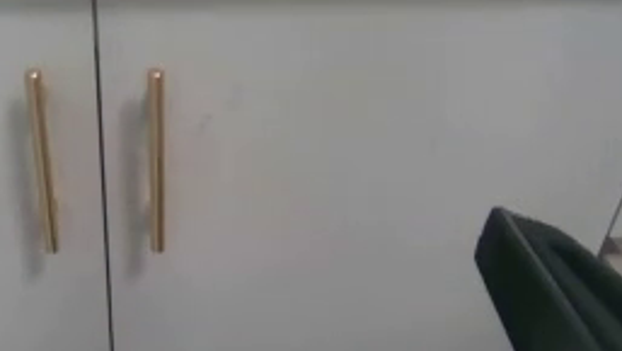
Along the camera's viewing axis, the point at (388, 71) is 57.3cm out.
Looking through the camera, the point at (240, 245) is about 63.2cm away.
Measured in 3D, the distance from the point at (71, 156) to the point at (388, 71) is 22.9cm.
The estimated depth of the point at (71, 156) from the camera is 55.8cm.
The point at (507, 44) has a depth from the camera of 58.0cm.
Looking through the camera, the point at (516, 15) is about 56.9cm away.
